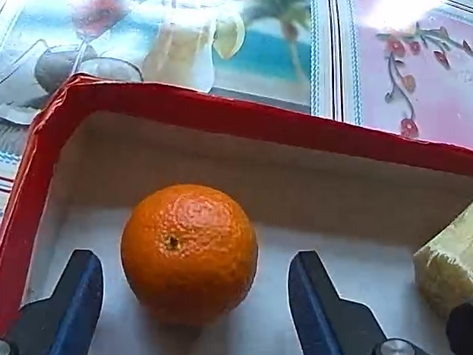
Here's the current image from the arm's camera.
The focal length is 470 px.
width of the orange (cm) = 3.4
closest to lens, the orange or the red-rimmed tray = orange
